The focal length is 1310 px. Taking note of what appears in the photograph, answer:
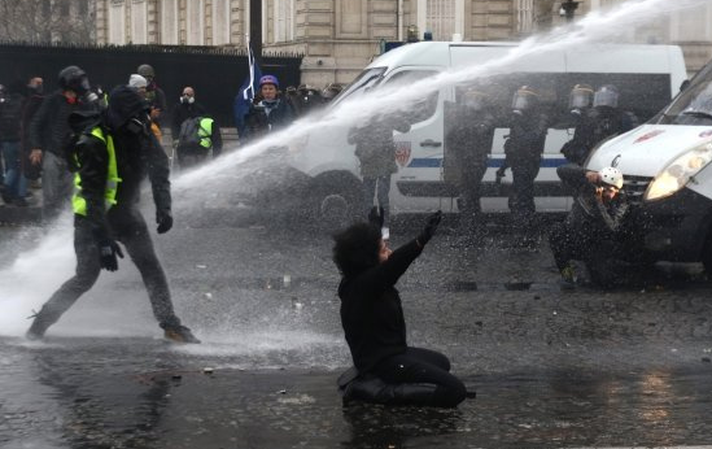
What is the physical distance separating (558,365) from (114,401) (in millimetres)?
2752

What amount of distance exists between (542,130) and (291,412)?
9.18 metres

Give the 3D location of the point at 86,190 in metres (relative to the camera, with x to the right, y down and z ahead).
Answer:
(-1.66, -0.21, 8.02)

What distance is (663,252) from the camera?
10.8 metres

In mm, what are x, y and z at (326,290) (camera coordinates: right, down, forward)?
(-251, 552, 11014)

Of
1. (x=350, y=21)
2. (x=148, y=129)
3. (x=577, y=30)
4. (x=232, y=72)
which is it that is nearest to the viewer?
(x=148, y=129)

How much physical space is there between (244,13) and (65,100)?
32.1 metres

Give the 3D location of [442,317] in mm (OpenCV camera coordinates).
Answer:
(645, 688, 9699)

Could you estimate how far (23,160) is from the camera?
15842 mm

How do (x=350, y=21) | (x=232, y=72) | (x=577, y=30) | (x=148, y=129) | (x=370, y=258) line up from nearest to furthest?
(x=370, y=258)
(x=148, y=129)
(x=577, y=30)
(x=232, y=72)
(x=350, y=21)

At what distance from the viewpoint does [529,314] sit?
9.79 meters

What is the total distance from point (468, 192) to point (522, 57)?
169cm

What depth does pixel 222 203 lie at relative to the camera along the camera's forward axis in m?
15.0

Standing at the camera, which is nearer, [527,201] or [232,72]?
[527,201]

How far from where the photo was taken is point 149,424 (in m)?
6.33

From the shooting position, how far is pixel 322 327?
9279 millimetres

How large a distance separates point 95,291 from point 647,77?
7875mm

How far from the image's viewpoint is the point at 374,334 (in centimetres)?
668

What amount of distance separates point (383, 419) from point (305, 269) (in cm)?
585

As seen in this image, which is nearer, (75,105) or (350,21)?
(75,105)

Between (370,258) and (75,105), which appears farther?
(75,105)

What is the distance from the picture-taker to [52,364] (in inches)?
305

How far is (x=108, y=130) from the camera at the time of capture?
26.5 feet
